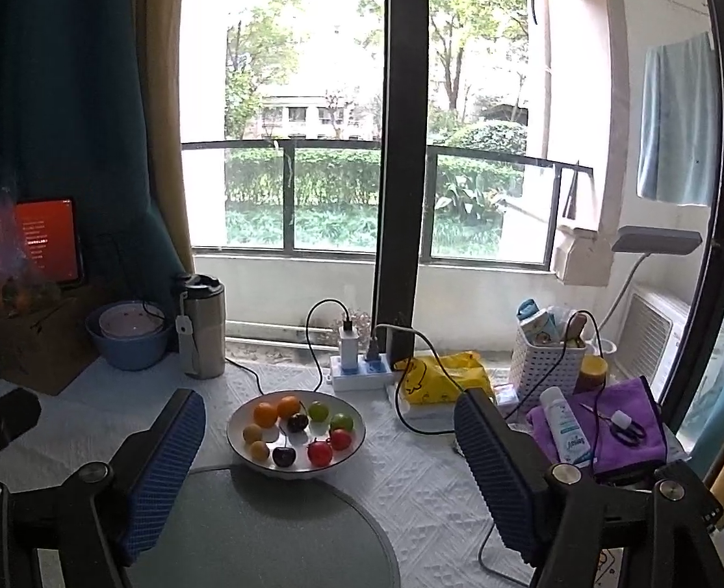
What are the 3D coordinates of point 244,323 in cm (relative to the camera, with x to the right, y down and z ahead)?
(-65.5, 16.9, 215.9)

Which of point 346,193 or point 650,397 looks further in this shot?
point 346,193

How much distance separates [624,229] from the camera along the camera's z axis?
0.416 meters

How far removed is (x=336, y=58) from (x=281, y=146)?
1.875ft

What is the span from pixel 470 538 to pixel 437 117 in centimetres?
211.3

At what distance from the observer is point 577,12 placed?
160.9 centimetres

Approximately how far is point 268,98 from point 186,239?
1.635 m

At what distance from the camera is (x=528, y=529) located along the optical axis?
0.076 m

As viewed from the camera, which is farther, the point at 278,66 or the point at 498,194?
the point at 498,194

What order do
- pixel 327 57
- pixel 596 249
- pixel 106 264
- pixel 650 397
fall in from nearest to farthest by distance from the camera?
pixel 650 397 < pixel 106 264 < pixel 327 57 < pixel 596 249

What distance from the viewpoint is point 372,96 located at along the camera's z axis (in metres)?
1.924

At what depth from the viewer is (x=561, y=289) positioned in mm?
2132

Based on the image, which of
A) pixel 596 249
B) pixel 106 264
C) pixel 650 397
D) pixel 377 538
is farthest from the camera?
pixel 596 249

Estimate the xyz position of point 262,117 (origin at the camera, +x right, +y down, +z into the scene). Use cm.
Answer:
(-52.3, -95.5, 196.5)

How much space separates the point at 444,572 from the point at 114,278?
751mm

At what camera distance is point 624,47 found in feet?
5.114

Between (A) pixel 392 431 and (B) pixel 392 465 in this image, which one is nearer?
(B) pixel 392 465

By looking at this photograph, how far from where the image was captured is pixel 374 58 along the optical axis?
6.069ft

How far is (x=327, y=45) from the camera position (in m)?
1.824

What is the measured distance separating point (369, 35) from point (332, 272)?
1.304 meters

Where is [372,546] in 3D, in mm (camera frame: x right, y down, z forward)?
(15, 259, 351)

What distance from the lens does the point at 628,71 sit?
1.615m

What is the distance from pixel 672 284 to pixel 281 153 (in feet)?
8.086
